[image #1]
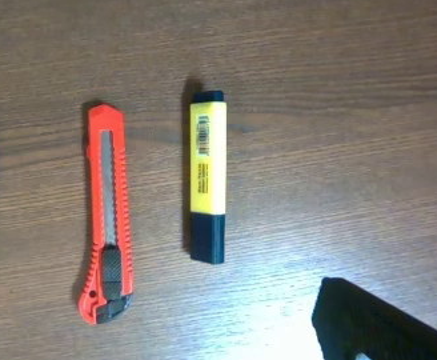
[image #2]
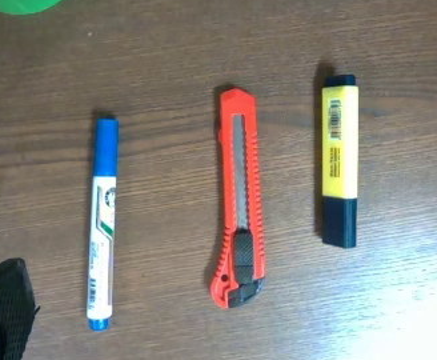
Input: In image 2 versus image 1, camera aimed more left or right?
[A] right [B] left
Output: [B] left
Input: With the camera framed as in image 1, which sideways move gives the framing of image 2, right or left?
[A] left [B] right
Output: [A] left
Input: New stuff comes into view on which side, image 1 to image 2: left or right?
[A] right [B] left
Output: [B] left
